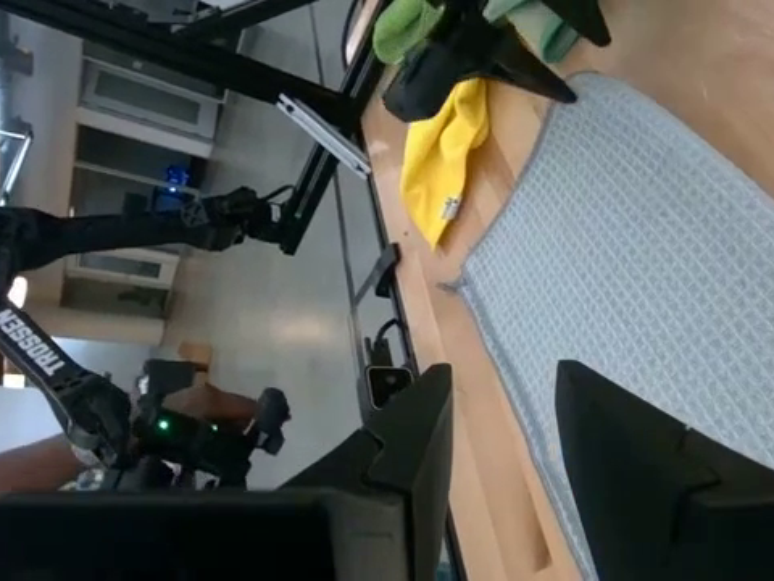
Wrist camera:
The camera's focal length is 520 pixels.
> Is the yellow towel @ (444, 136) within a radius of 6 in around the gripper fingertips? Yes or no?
no
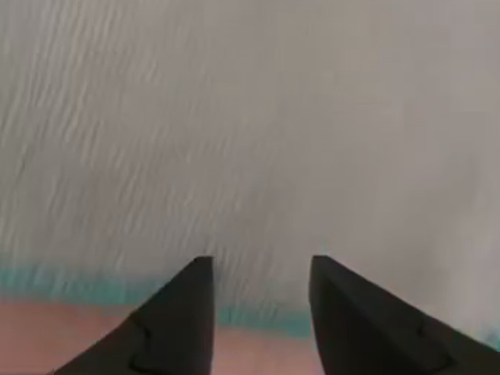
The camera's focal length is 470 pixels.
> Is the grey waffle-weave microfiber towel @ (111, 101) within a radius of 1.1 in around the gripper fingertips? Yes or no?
no
